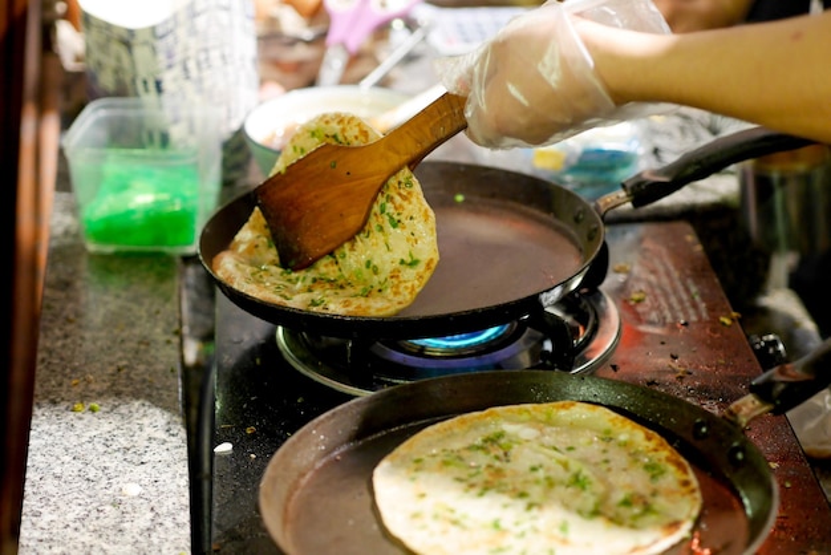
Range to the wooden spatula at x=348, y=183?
Around 38.1in
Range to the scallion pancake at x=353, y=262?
Around 38.8in
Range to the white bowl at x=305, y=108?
Around 49.8in
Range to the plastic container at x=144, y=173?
Around 45.3in
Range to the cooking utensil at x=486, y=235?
Around 42.4in
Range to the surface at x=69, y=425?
Around 37.6in
